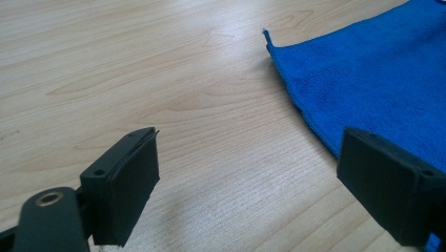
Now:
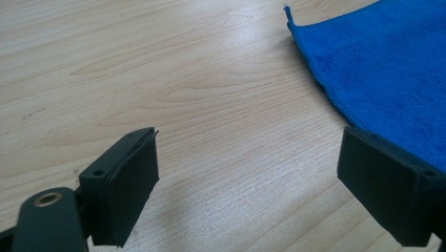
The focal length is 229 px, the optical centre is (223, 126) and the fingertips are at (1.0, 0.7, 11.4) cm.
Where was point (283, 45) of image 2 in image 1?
[263, 66]
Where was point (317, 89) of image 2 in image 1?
[294, 111]
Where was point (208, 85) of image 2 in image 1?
[188, 107]
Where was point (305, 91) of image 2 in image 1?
[283, 113]
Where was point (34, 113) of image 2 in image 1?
[6, 136]
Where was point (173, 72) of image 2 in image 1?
[153, 93]
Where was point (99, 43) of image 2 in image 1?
[79, 62]
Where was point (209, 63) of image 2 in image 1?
[190, 84]
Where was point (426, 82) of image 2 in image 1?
[396, 104]
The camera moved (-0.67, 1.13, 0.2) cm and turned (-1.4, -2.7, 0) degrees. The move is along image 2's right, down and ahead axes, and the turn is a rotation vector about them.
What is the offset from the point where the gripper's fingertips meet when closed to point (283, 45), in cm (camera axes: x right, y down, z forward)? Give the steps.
Same point in image 1: (263, 66)
Lens distortion: small
With the camera's turn undone = (263, 66) rotated by (1.4, 2.7, 0) degrees = (275, 59)
Disparity in y = 59 - 45 = 14 px
Pixels from centre = 59 - 126 = -67 px
Depth = (focal length * move down - pixels from centre * move ahead) / disparity = (229 * 1.13 - (-67) * 0.2) / 14 = (258.77 - (-13.4)) / 14 = 272.17 / 14 = 19.4 cm
Right of the camera = (x - centre x) * depth / focal length = (283 - 223) * 19.4 / 229 = 5.1 cm
Down from the camera = (y - centre y) * depth / focal length = (45 - 126) * 19.4 / 229 = -6.9 cm
From the fingertips = (right, down, depth) - fingertips = (5.1, -6.9, 19.4) - (1.0, 0.7, 11.4) = (4.1, -7.6, 8.0) cm
Between the fingers? no
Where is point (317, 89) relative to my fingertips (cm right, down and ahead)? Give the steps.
Same point in image 1: (294, 111)
Lens distortion: small
With the camera's turn undone = (294, 111) rotated by (1.4, 2.7, 0) degrees = (306, 105)
Disparity in y = 105 - 89 = 16 px
Pixels from centre = 105 - 126 = -21 px
Depth = (focal length * move down - pixels from centre * move ahead) / disparity = (229 * 1.13 - (-21) * 0.2) / 16 = (258.77 - (-4.2)) / 16 = 262.97 / 16 = 16.4 cm
Right of the camera = (x - centre x) * depth / focal length = (317 - 223) * 16.4 / 229 = 6.7 cm
Down from the camera = (y - centre y) * depth / focal length = (89 - 126) * 16.4 / 229 = -2.6 cm
From the fingertips = (right, down, depth) - fingertips = (6.7, -2.6, 16.4) - (1.0, 0.7, 11.4) = (5.7, -3.3, 5.0) cm
Between the fingers? no
